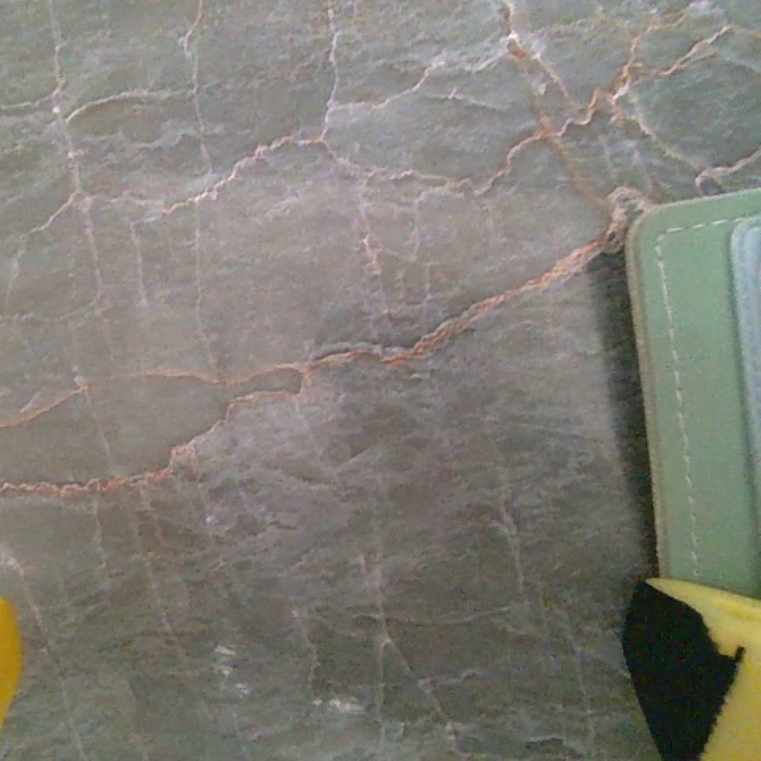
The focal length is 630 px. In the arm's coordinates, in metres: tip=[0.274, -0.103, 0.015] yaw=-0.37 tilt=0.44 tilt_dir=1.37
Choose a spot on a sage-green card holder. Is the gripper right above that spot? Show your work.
Sage-green card holder: pixel (728, 270)
Where the gripper would land: (325, 597)
Gap right in the image ≈ 0.060 m
Gap up in the image ≈ 0.050 m
Image right, in the arm's axes = (cos(yaw), sin(yaw)) = (cos(-0.37), sin(-0.37)) = (0.932, -0.362)
Image up, in the arm's axes = (-sin(yaw), cos(yaw)) = (0.362, 0.932)
Move = gap right · image right + gap up · image up = 0.060 · (0.932, -0.362) + 0.050 · (0.362, 0.932) = (0.074, 0.025) m
Target = tip + move = (0.274, -0.103) + (0.074, 0.025) = (0.348, -0.078) m
Distance to move = √(0.074² + 0.025²) = 0.078 m
Lined up (within 0.02 m)? 0.078 ≥ 0.02, so no
